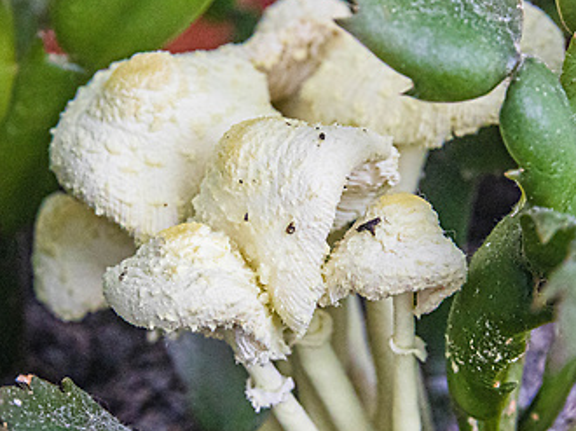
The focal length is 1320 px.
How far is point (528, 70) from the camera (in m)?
0.21
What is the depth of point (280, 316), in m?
0.21
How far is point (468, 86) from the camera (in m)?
0.21
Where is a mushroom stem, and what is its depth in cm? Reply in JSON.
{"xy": [346, 412], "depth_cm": 25.4}
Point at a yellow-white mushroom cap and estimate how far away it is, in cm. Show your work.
Location: (152, 133)
Edge pixels: (74, 192), (246, 60)
Apparent span = √((246 − 74)² + (192 − 60)²) = 217 px
Physical span ≈ 3.8 cm
Depth = focal length × physical span ÷ apparent span = 1320 × 3.8 ÷ 217 = 23.1 cm
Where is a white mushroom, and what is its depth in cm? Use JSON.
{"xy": [234, 314], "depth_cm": 20.5}
